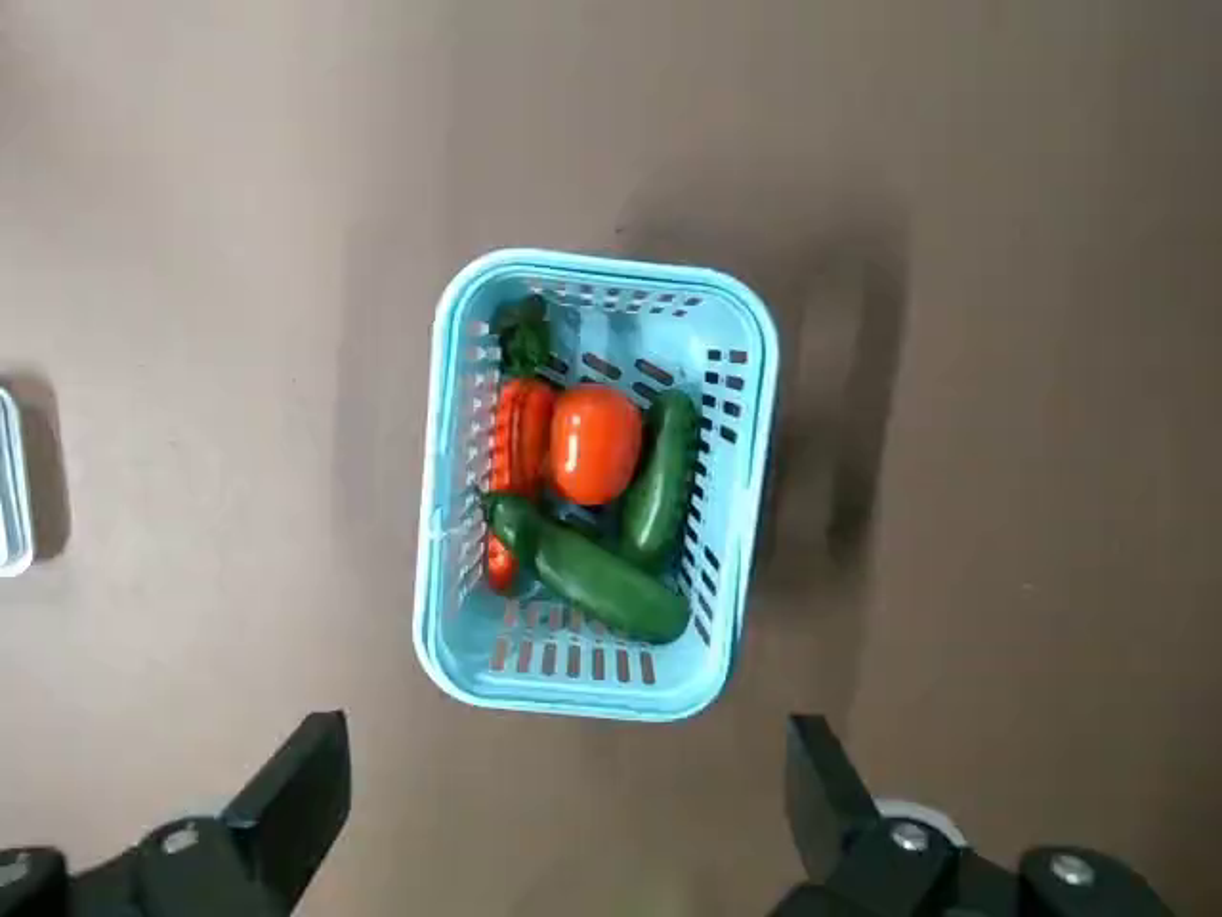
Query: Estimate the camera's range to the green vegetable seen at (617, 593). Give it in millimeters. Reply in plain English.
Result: In this image, the depth of the green vegetable seen at (617, 593) is roughly 522 millimeters.
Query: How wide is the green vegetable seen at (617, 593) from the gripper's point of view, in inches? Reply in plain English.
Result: Edge to edge, the green vegetable seen at (617, 593) spans 1.7 inches.
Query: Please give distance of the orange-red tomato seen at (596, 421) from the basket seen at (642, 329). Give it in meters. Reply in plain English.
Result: Taking depth into account, the orange-red tomato seen at (596, 421) and the basket seen at (642, 329) are 0.101 meters apart.
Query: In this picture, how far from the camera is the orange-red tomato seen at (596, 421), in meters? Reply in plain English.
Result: The camera is separated from the orange-red tomato seen at (596, 421) by 0.511 meters.
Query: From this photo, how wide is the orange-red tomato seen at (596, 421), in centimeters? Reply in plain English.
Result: For the orange-red tomato seen at (596, 421), the width is 6.4 centimeters.
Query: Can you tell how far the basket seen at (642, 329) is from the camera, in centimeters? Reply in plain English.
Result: The estimated depth of the basket seen at (642, 329) from the camera is 57.0 centimeters.
